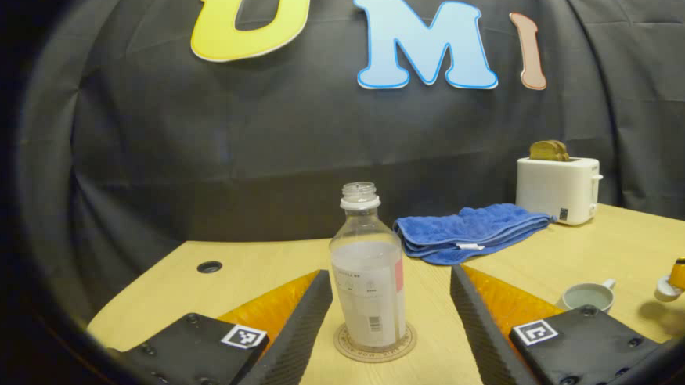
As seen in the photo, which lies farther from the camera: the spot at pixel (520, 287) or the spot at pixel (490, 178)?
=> the spot at pixel (490, 178)
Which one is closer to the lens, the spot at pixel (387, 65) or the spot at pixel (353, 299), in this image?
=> the spot at pixel (353, 299)
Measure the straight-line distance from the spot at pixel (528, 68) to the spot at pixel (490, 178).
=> 44.4 cm
